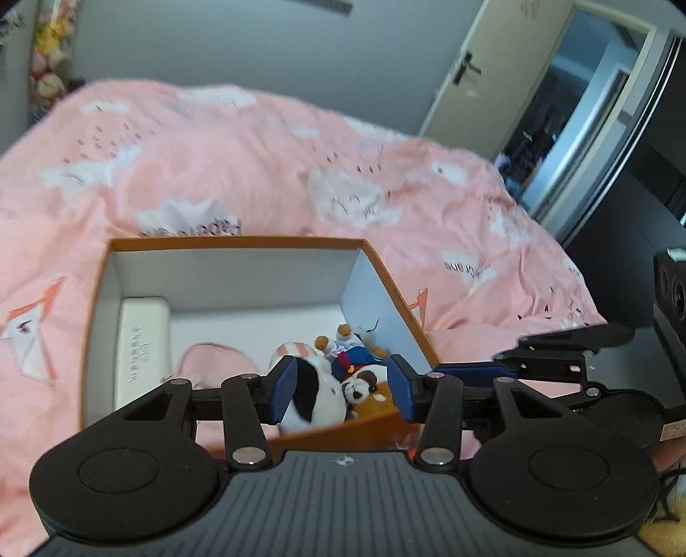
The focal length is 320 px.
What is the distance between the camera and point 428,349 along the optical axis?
0.958 feet

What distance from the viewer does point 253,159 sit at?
48.7 cm

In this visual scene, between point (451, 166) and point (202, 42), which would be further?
point (202, 42)

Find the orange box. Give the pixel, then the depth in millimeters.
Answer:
(232, 243), 326 millimeters

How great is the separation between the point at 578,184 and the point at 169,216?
2.235 metres

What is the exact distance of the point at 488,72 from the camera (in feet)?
5.496

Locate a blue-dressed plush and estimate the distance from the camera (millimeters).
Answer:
[350, 358], 337 millimeters

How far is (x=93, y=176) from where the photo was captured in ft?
1.415

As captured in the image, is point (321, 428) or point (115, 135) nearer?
point (321, 428)

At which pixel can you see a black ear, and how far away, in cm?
(313, 394), 25.4 cm

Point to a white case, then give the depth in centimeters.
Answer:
(139, 347), 28.1 centimeters

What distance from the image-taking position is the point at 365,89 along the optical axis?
1743 mm

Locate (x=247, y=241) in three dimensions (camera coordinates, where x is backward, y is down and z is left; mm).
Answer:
(-332, -48, 104)

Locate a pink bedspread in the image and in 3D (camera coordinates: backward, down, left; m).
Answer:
(257, 163), at (-0.489, -0.202, 0.142)

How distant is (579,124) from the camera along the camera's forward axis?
92.38 inches

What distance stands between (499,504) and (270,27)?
201.3cm

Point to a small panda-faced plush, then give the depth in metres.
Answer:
(360, 386), 0.307 metres

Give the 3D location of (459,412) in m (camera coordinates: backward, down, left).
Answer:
(-0.079, 0.035, -0.032)

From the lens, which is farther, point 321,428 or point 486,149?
point 486,149

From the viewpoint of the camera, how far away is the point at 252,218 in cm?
44.1

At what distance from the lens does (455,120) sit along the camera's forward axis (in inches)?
77.05

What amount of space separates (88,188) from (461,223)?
822 mm

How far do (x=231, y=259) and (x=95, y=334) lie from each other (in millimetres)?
172
